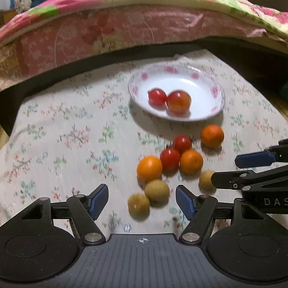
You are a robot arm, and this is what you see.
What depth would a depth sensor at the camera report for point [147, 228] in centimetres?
17.5 cm, roughly.
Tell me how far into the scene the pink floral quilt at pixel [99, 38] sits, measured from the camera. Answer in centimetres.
The camera is 31.7 cm from the pink floral quilt at pixel [99, 38].
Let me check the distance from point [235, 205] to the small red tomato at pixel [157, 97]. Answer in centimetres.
Best guess: 22.9 cm.
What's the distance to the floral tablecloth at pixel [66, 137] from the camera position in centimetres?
The depth is 25.5 cm.
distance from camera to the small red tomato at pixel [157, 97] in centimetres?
Close to 27.7 cm.
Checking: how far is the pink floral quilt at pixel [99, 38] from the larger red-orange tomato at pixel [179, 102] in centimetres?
Just about 24.8 cm.
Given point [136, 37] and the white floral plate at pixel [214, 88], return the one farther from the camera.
My answer is point [136, 37].
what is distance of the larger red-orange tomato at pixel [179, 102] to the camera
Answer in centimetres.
Approximately 25.5 cm.
